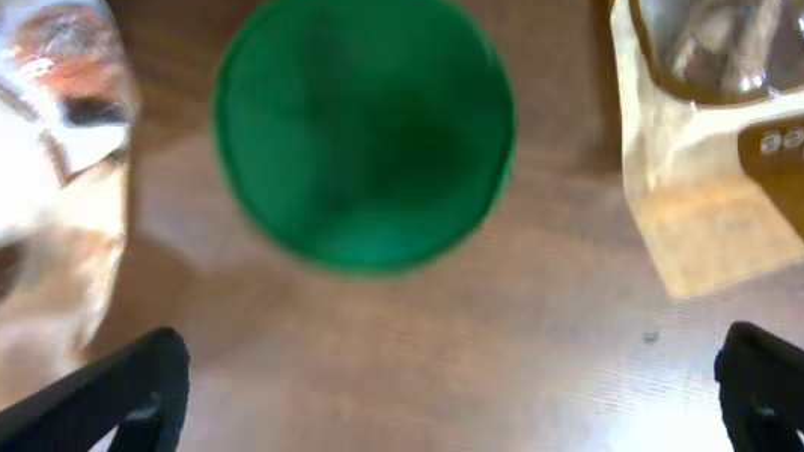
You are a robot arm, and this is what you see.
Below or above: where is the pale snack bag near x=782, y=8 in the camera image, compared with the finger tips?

above

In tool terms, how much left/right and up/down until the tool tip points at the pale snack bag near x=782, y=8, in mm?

right by 102, then up by 53

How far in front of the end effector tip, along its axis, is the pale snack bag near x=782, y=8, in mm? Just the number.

98

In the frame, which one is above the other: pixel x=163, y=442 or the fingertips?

the fingertips

